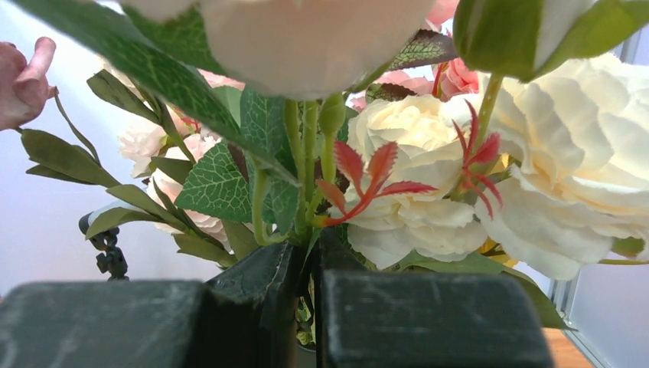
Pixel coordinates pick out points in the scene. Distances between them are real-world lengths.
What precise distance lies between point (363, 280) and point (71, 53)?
70.6cm

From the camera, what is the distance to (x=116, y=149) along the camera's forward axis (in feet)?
1.98

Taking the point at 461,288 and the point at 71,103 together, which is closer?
the point at 461,288

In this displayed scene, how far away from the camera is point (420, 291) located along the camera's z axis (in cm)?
3.4

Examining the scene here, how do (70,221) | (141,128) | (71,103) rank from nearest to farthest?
(141,128), (71,103), (70,221)

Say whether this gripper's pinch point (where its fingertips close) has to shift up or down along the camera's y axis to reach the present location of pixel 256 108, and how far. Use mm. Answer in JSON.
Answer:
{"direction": "up", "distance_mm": 40}

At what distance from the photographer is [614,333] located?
1.715 feet

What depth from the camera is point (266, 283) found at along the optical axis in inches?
2.93

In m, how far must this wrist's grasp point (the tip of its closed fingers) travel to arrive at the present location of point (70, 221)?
0.71

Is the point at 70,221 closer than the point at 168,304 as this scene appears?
No

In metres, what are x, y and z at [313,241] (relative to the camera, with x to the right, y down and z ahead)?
(-0.003, 0.020, 0.110)

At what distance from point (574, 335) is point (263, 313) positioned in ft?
2.38

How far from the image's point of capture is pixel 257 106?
0.323 ft

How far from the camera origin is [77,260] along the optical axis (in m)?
0.68

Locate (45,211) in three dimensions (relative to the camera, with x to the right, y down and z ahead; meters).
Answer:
(-0.548, 0.059, 0.646)

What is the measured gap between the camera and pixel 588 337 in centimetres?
57.6

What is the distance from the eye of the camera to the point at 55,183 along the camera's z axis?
627 mm

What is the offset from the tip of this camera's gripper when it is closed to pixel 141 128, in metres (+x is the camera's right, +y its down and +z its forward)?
(-0.114, -0.054, 0.068)

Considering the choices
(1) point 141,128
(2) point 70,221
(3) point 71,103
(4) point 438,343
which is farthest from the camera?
(2) point 70,221

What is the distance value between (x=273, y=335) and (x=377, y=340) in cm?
3.7

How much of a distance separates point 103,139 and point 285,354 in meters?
0.66

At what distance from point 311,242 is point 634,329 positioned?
25.13 inches

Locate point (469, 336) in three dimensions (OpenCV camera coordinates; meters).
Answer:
(0.014, 0.015, 0.031)

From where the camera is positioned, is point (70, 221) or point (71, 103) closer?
point (71, 103)

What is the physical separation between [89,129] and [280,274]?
0.67 metres

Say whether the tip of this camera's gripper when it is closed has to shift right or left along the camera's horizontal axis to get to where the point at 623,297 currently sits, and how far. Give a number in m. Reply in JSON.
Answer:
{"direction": "right", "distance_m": 0.475}

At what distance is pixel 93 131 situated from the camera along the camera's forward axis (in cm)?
59.2
